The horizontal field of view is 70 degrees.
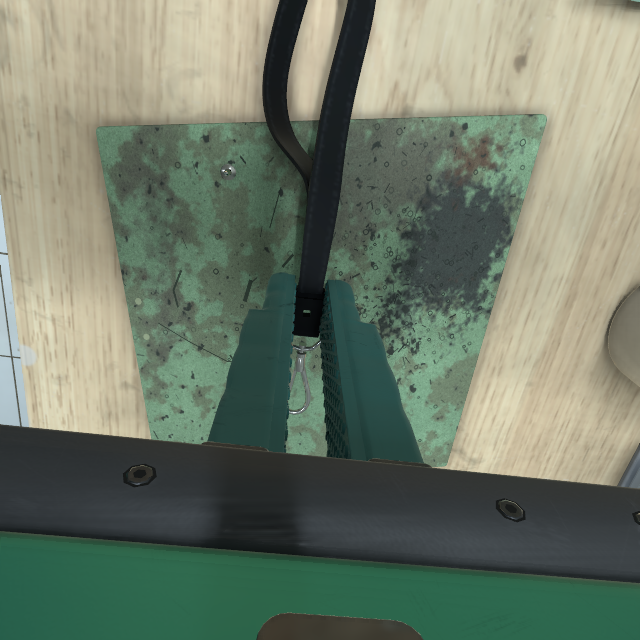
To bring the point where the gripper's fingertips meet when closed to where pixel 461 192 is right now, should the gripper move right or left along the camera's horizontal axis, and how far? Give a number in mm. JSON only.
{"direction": "right", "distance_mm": 81}

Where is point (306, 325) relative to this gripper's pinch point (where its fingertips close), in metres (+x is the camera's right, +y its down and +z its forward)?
(-0.001, 0.011, -0.002)

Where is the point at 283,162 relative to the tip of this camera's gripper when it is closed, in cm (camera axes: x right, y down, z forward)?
(-1.3, -7.3, 2.9)

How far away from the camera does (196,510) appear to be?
65 millimetres

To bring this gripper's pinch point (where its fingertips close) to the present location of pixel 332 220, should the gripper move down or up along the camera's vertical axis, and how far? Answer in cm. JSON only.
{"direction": "up", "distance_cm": 3.4}

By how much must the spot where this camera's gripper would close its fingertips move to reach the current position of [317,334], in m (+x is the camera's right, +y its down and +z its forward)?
(0.004, 0.015, 0.000)

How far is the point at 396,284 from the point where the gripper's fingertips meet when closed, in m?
0.077

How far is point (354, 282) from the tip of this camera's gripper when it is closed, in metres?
0.063

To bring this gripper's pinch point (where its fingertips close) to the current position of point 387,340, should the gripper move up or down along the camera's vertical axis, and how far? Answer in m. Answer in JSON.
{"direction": "down", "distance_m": 0.021}

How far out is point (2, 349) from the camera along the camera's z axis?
4.143ft

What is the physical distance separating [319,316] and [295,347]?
0.77 inches

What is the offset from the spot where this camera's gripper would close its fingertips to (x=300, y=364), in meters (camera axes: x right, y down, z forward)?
(-0.004, 0.029, 0.006)

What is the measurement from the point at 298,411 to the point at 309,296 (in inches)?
2.38

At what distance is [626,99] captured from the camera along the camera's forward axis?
240 millimetres

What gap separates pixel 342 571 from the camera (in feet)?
0.192

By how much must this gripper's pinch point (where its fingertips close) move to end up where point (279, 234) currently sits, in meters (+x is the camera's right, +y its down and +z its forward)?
(-0.017, -0.039, 0.044)

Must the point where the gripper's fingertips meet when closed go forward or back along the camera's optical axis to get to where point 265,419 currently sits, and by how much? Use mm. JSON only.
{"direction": "back", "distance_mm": 105}

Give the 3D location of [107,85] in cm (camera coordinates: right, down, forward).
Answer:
(-10.8, -11.9, 23.2)

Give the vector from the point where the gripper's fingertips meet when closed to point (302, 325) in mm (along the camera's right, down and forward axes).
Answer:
(-2, 11, -2)
